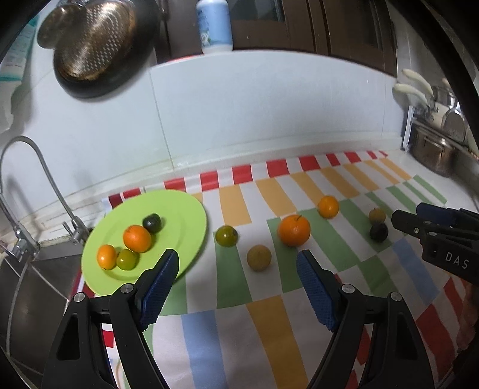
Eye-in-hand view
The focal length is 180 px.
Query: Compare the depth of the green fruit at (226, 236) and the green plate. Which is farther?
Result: the green plate
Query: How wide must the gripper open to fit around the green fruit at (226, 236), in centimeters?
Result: ~2.9 cm
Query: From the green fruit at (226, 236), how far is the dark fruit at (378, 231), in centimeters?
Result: ~20.2 cm
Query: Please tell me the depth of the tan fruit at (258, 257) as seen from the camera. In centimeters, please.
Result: ~19.1 cm
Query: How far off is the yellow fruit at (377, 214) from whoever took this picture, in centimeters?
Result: ~21.0 cm
